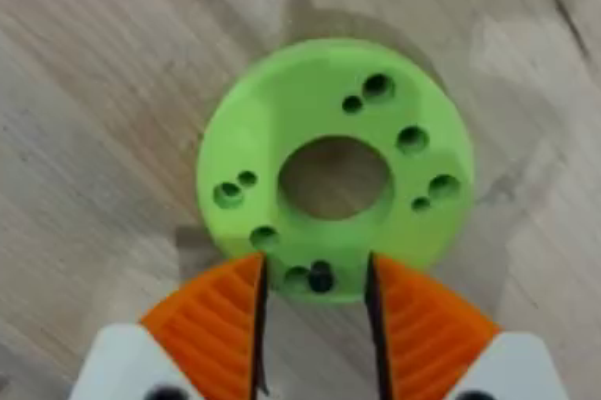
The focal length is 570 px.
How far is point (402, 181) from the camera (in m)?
0.181
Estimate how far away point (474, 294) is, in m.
0.226
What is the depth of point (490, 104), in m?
0.189
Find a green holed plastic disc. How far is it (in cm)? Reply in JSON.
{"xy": [333, 87], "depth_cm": 16.7}
